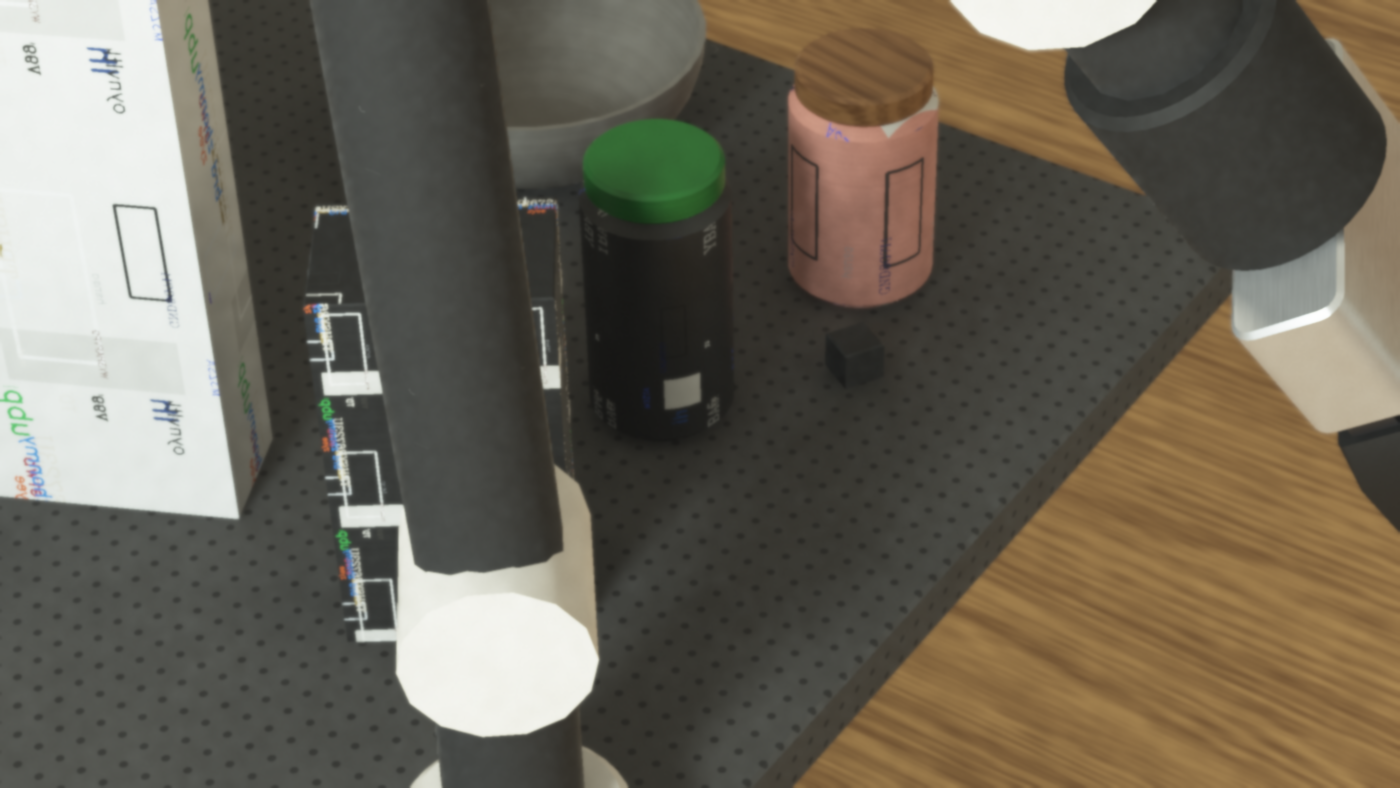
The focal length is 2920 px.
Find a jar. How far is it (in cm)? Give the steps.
Position in the image: (862, 167)
Edge pixels: (863, 28), (863, 307)
Size in pixels = 307 - 28 = 279 px
Physical size ≈ 13.0 cm
Depth = focal length · physical size / size in pixels = 2920 · 13.0 / 279 = 136.1 cm
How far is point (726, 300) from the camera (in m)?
1.268
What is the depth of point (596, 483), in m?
1.280
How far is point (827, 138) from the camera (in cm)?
131.0
